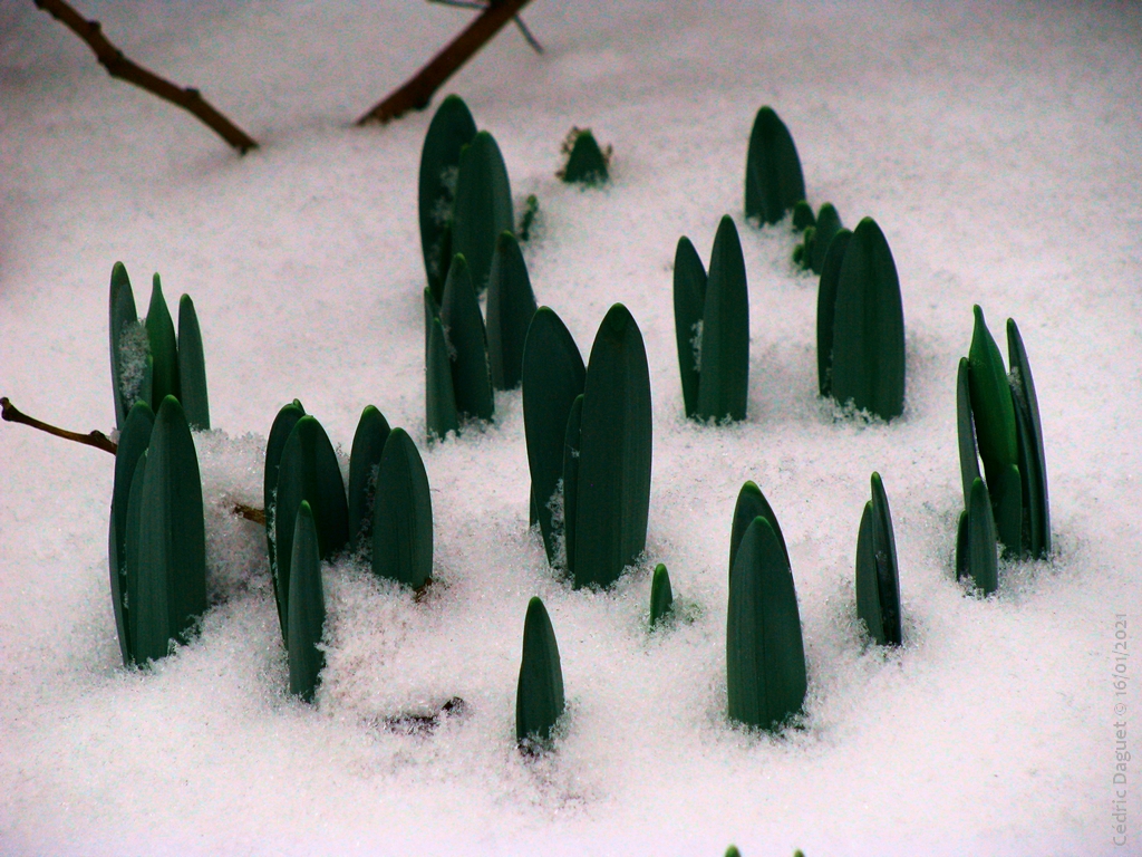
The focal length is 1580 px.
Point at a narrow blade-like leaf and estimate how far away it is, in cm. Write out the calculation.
Location: (613, 453)
Opposite edges: (605, 585), (622, 306)
Size in pixels = sqrt((622 - 605)**2 + (585 - 306)**2) = 280 px
True size ~ 7.0 cm
Depth = focal length * true size / size in pixels = 1580 * 7.0 / 280 = 39.5 cm
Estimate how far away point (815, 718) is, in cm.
37.6
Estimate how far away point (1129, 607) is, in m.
0.40
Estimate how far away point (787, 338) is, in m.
0.51
